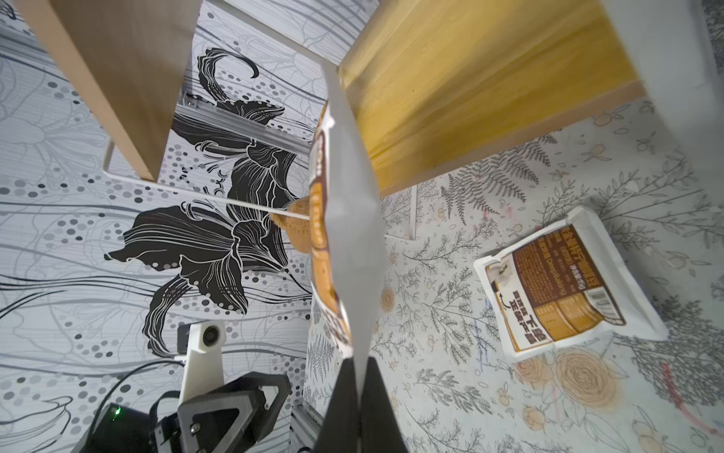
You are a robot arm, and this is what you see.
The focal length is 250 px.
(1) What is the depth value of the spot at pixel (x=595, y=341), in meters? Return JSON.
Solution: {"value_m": 0.20}
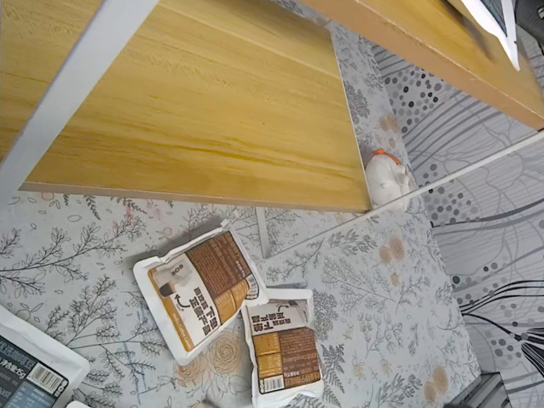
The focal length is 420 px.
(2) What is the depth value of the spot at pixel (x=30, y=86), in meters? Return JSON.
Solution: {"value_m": 0.24}
